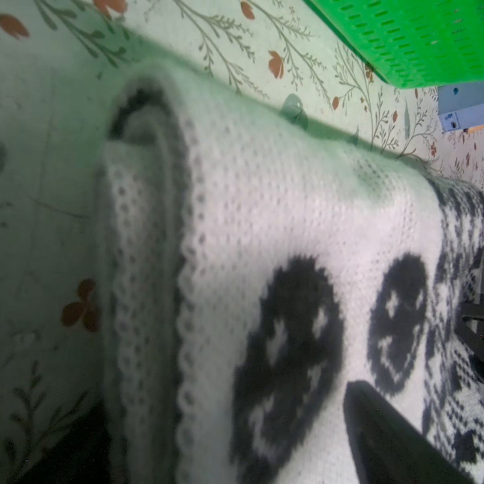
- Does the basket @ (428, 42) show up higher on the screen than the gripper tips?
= Yep
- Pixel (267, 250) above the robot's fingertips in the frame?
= Yep
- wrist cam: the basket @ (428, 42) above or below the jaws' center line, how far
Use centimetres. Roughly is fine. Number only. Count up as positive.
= +11
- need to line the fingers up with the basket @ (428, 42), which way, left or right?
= right
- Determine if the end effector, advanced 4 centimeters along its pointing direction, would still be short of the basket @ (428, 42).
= Yep
